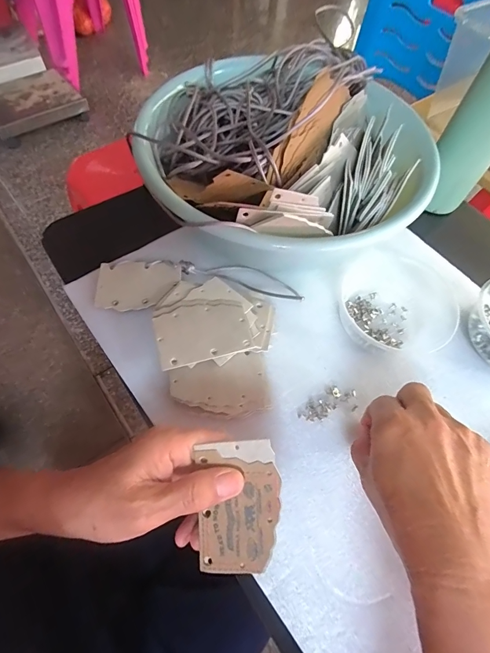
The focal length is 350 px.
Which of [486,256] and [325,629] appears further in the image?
[486,256]

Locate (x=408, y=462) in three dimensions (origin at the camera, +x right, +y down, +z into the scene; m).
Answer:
(0.101, 0.084, 0.214)

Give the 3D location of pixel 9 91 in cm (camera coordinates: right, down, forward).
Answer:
(-106.5, -106.5, 157.0)

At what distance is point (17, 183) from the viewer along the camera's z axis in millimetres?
1450

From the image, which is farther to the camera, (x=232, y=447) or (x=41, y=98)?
(x=41, y=98)

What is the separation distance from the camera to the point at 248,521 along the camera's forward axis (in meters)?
0.229

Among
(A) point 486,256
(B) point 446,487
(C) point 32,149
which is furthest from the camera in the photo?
(C) point 32,149

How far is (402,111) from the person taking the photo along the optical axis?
36.3cm

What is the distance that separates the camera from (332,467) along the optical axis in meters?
0.296

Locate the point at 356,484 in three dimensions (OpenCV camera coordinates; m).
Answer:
(0.093, 0.133, 0.291)

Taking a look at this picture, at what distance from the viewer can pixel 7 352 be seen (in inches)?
43.33

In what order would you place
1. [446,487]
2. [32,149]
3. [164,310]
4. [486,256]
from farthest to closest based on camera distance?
[32,149] > [486,256] > [164,310] > [446,487]

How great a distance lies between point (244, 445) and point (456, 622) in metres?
0.136

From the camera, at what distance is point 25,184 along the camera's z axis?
1.435 m

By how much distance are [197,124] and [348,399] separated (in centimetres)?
32.9

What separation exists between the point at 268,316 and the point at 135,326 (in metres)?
0.131

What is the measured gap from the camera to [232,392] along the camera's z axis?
0.308m

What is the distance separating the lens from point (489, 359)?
34.2 cm

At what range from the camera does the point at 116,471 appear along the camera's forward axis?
22.1cm

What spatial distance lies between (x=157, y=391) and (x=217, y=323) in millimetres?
80

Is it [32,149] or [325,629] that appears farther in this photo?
[32,149]

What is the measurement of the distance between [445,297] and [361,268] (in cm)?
9.7

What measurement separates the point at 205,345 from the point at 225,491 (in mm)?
129
